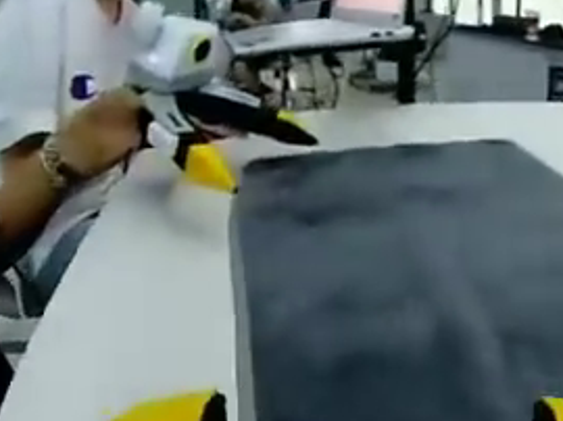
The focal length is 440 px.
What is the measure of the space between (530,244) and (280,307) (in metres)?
0.19

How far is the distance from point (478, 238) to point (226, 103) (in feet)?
0.89

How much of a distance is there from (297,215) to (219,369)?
0.580 feet

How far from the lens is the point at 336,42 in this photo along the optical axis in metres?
0.60

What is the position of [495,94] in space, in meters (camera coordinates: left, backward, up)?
(-1.272, -2.378, 0.708)

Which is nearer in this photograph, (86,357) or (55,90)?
(86,357)

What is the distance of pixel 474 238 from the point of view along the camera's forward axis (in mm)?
315

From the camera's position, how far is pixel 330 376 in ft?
0.71

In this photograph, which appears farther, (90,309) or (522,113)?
(522,113)

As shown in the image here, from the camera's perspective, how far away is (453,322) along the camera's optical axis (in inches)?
9.31

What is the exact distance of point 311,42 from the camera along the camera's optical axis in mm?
609

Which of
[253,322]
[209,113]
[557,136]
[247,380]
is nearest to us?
[247,380]

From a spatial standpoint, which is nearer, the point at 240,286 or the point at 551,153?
the point at 240,286

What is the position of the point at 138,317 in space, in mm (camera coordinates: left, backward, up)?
(96, -275, -70)

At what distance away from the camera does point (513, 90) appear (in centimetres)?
218.0

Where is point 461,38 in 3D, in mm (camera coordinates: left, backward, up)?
(-1188, -2653, 1181)

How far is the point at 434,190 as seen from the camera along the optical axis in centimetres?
39.5

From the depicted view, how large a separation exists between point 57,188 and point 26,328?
24.3 centimetres

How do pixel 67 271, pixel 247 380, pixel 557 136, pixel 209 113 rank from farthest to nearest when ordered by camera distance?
pixel 557 136, pixel 209 113, pixel 67 271, pixel 247 380

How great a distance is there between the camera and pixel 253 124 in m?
0.44

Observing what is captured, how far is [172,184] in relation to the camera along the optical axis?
480 millimetres

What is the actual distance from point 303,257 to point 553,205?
233mm

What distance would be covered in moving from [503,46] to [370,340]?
251.3cm
